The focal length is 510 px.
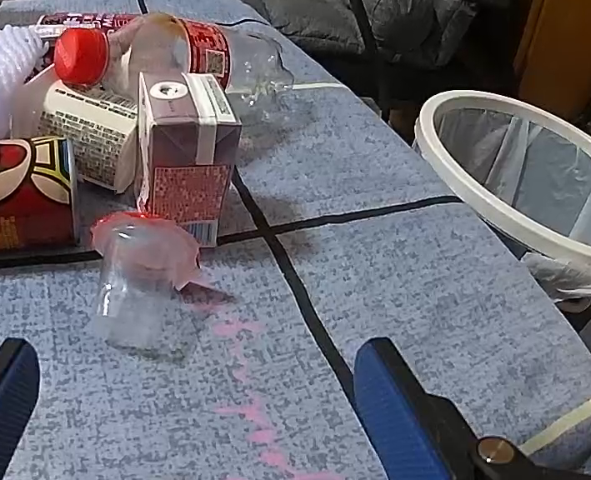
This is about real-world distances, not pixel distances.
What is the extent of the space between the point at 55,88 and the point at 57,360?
0.142m

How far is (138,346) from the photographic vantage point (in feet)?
0.628

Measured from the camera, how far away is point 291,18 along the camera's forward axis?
730 mm

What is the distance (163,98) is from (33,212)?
73mm

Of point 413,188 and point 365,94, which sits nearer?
point 413,188

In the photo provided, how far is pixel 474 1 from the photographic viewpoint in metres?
0.693

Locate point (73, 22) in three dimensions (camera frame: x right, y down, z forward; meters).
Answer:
(-0.157, -0.159, 0.323)

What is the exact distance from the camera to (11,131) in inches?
8.38

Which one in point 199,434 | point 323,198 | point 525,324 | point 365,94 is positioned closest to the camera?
point 199,434

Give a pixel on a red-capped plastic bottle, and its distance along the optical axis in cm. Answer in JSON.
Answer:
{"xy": [177, 52], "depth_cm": 25.6}

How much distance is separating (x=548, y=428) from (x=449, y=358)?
0.059m

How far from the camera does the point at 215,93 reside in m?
0.214

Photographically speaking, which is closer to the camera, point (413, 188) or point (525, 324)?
point (525, 324)

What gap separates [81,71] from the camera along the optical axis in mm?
230

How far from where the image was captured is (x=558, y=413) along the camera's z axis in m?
0.208

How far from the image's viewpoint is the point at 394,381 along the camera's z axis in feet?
0.335

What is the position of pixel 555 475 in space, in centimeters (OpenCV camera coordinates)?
(4.9, 4.2, 7.7)

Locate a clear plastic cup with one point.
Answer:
(137, 294)

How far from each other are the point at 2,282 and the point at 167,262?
0.076m

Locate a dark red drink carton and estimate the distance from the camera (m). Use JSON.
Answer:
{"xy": [187, 157], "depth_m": 0.202}
